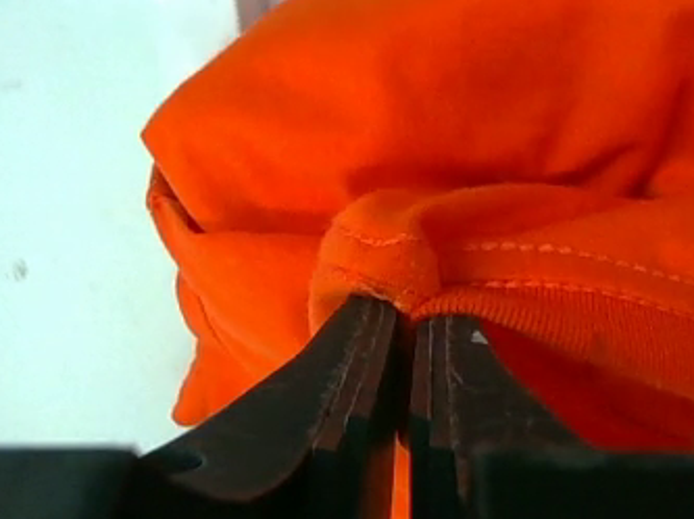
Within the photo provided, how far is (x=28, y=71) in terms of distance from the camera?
0.294 meters

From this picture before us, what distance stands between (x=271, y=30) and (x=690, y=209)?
105 millimetres

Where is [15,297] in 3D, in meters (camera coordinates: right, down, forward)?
(-0.124, 0.014, 0.323)

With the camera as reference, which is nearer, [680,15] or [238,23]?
[680,15]

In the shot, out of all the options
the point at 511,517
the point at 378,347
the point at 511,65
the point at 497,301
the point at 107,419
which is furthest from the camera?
the point at 107,419

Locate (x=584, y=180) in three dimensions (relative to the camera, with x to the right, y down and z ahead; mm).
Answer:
(52, -17, 173)

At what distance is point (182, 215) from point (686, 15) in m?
0.123

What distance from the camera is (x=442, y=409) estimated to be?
0.299 ft

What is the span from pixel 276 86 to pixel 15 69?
0.151 metres

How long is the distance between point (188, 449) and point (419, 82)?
115 mm

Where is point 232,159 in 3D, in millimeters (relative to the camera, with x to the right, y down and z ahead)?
(-26, -23, 188)

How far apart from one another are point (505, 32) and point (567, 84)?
1.8 centimetres

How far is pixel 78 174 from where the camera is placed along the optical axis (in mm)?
297

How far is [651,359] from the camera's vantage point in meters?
0.143

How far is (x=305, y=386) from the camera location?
98 millimetres

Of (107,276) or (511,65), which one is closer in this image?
(511,65)

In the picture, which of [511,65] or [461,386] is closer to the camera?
[461,386]

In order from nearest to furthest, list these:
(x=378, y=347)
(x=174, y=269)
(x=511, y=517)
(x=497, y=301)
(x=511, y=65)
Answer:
(x=511, y=517)
(x=378, y=347)
(x=497, y=301)
(x=511, y=65)
(x=174, y=269)

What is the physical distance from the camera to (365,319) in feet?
0.409

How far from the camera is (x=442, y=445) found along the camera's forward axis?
0.079 m

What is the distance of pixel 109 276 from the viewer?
0.304 meters

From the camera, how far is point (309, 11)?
197 mm
